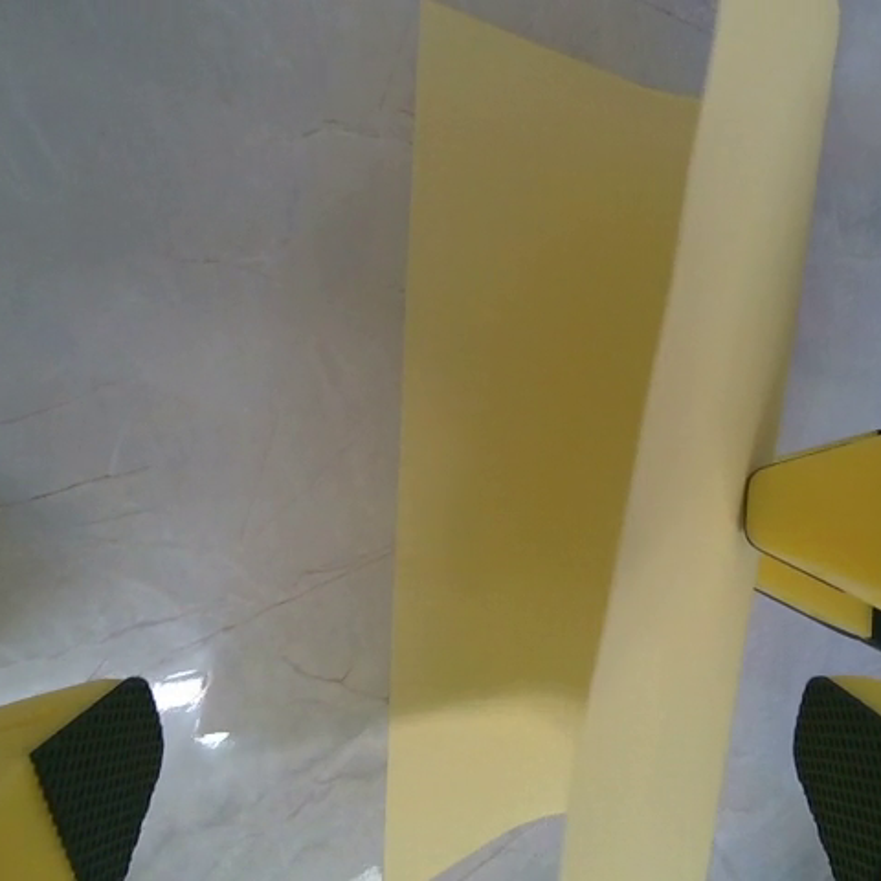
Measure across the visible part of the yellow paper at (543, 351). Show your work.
True size: about 19.6 cm
Endpoints: (519, 820), (559, 56)
Size in pixels = sqrt((559 - 519)^2 + (820 - 56)^2) = 765 px
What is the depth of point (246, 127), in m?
0.113
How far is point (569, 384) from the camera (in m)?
0.179
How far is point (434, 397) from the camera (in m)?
0.150
